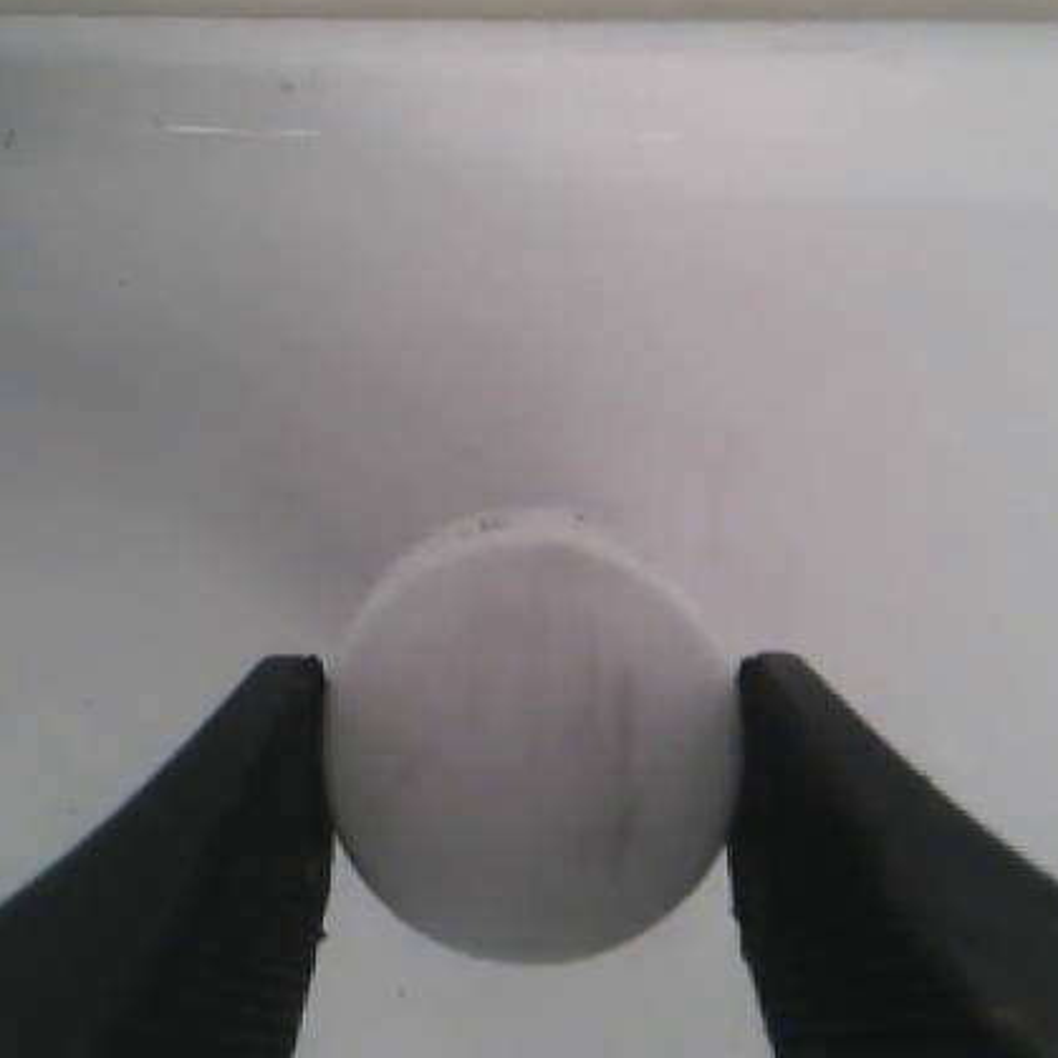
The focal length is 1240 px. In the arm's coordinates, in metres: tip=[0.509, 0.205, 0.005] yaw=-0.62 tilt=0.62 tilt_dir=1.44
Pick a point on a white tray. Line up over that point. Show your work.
White tray: at (127, 326)
Spot straight below the gripper: (534, 751)
Error right in the image ≈ -0.075 m
Error up in the image ≈ 0.055 m
Image right, in the arm's axes = (cos(yaw), sin(yaw)) = (cos(-0.62), sin(-0.62)) = (0.814, -0.581)
Image up, in the arm's axes = (-sin(yaw), cos(yaw)) = (0.581, 0.814)
Move = error right × image right + error up × image up = -0.075 × (0.814, -0.581) + 0.055 × (0.581, 0.814) = (-0.029, 0.088) m
Target = tip + move = (0.509, 0.205) + (-0.029, 0.088) = (0.480, 0.293) m
Distance to move = √((-0.029)² + 0.088²) = 0.093 m
Already lined up (within 0.02 m)? 0.093 ≥ 0.02, so no
